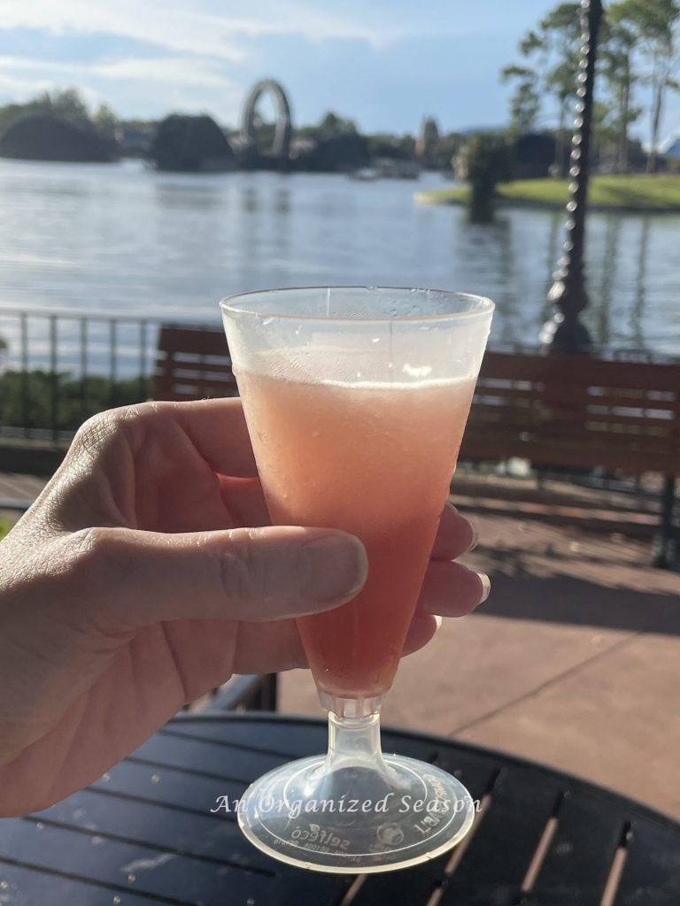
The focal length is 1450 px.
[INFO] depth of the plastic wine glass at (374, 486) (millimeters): 318
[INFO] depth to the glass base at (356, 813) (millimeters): 353
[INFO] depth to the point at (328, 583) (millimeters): 316
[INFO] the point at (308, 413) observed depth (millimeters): 314
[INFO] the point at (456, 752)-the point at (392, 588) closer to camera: point at (392, 588)
